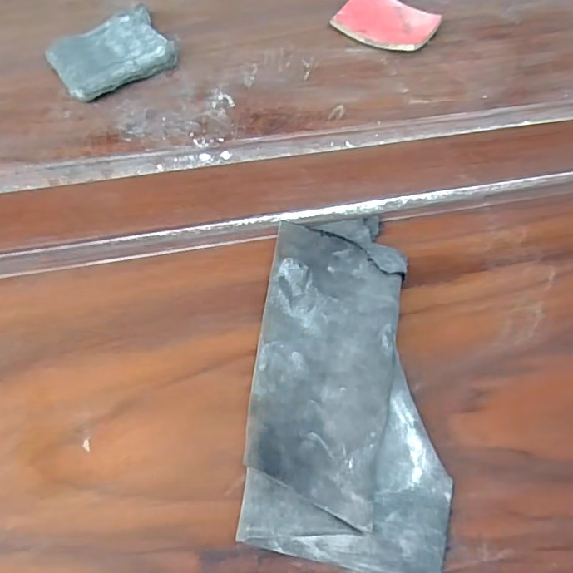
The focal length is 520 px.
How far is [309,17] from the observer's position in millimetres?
536

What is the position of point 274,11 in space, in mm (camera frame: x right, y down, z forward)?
(-13, -292, 536)

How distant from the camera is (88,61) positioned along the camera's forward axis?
1.584 feet

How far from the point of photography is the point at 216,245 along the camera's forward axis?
431 millimetres

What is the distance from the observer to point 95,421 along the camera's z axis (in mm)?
369

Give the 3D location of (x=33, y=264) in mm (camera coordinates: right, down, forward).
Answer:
(-199, -18, 415)

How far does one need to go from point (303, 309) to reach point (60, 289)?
18.6cm

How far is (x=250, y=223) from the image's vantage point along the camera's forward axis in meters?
0.442

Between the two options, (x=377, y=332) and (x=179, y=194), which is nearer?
(x=377, y=332)

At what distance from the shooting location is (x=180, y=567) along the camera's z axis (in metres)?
0.335

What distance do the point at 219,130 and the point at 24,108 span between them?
179 mm

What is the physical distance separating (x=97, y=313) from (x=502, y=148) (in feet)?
1.278

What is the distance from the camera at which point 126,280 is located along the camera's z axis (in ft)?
1.352

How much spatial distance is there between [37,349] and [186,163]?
197mm

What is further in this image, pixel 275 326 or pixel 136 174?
pixel 136 174

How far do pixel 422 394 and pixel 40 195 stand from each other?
351 mm

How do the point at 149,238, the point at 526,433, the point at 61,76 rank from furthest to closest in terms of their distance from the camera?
the point at 61,76 > the point at 149,238 > the point at 526,433

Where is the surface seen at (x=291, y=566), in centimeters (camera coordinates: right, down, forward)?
(0.3, 17.3, 33.5)

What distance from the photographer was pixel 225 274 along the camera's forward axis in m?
0.420

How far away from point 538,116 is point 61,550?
0.536 metres

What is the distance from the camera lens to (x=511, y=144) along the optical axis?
0.490 metres

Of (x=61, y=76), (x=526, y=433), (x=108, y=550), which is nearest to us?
(x=108, y=550)

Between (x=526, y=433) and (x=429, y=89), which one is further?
(x=429, y=89)
